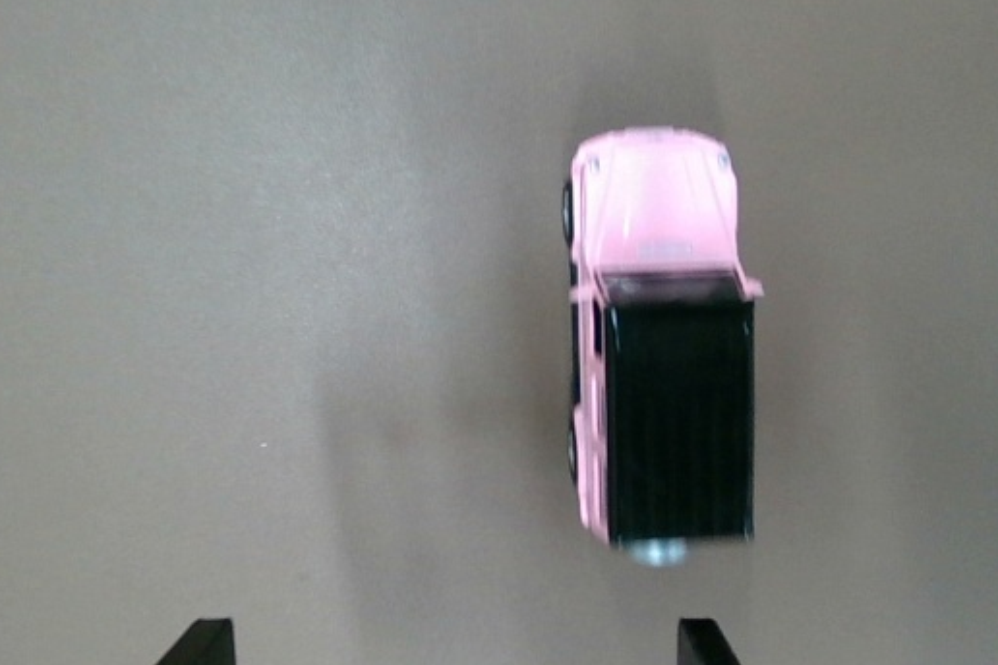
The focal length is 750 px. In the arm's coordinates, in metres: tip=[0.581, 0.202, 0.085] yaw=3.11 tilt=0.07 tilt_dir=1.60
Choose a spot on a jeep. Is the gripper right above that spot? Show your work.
Jeep: at (664, 362)
Spot straight below the gripper: (473, 492)
Offset right in the picture ≈ 0.049 m
Offset up in the picture ≈ 0.055 m
Picture right, in the arm's axes = (cos(yaw), sin(yaw)) = (cos(3.11), sin(3.11)) = (-1.000, 0.032)
Picture up, in the arm's axes = (-sin(yaw), cos(yaw)) = (-0.032, -1.000)
Move = offset right · picture right + offset up · picture up = 0.049 · (-1.000, 0.032) + 0.055 · (-0.032, -1.000) = (-0.051, -0.053) m
Target = tip + move = (0.581, 0.202) + (-0.051, -0.053) = (0.530, 0.149) m
Length of the move = √((-0.051)² + (-0.053)²) = 0.074 m
Lined up (within 0.02 m)? 0.074 ≥ 0.02, so no
